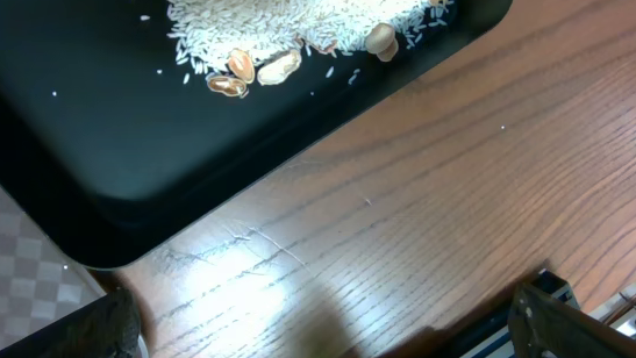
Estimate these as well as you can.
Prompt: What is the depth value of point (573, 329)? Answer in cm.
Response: 7.1 cm

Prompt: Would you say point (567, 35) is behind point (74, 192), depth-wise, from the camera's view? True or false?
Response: true

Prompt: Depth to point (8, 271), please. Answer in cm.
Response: 21.6 cm

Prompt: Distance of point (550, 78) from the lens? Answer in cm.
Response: 25.9 cm

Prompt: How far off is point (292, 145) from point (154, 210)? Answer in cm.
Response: 9.2 cm

